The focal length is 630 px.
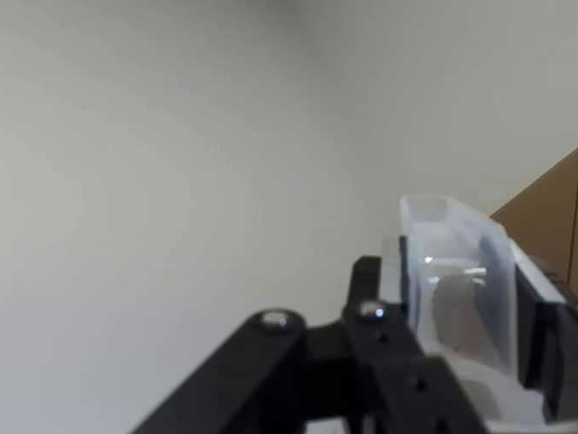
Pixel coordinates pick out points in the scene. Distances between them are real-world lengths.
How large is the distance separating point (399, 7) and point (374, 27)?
0.069m

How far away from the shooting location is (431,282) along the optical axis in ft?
0.503

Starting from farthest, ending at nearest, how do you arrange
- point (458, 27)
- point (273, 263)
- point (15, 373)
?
point (458, 27), point (273, 263), point (15, 373)

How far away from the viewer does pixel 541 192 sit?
1.009 m

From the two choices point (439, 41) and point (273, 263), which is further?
point (439, 41)

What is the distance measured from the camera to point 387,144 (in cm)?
130.5

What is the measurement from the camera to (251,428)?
101 millimetres

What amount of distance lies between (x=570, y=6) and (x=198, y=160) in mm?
664

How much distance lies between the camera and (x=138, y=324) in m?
0.706

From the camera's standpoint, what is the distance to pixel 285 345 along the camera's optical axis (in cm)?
11.3

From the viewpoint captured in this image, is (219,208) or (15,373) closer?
(15,373)

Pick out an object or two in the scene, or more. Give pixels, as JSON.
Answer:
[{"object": "clear handle", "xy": [461, 297]}]

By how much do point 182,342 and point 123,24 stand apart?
0.593 meters

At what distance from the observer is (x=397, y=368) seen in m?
0.101

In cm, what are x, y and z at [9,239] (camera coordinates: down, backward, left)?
(2.4, -68.2, 29.2)

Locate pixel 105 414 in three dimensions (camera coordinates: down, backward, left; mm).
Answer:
(189, -618, 174)

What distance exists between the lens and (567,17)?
1.027 m

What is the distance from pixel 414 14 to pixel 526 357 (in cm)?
120.6
